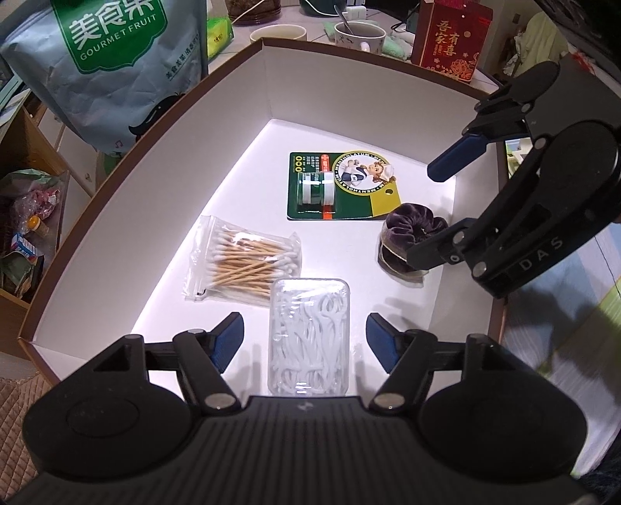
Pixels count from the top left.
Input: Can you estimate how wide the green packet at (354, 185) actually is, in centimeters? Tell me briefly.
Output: Probably around 11.2cm.
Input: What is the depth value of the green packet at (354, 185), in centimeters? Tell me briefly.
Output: Somewhere near 29.1cm.
